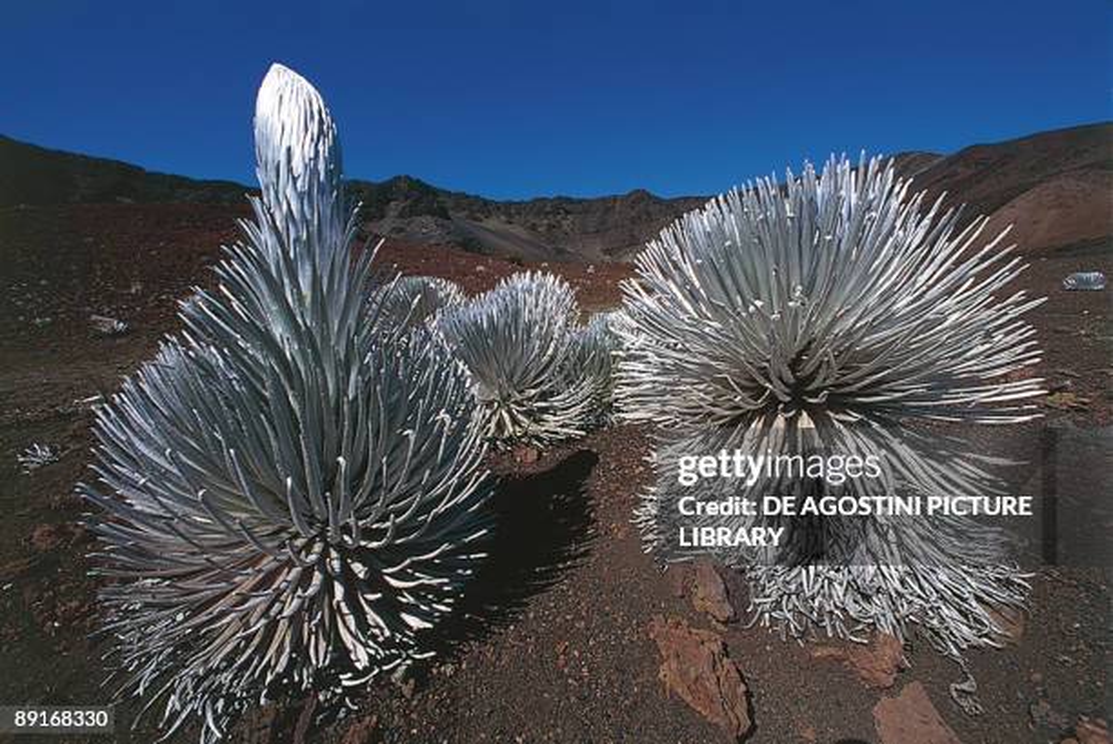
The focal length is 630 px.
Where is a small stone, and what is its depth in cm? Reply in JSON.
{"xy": [702, 673], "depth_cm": 67.7}
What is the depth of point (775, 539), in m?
0.757
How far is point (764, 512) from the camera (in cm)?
74.3
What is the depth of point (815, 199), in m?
0.746
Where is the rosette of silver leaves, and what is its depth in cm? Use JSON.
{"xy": [835, 381], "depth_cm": 68.3}
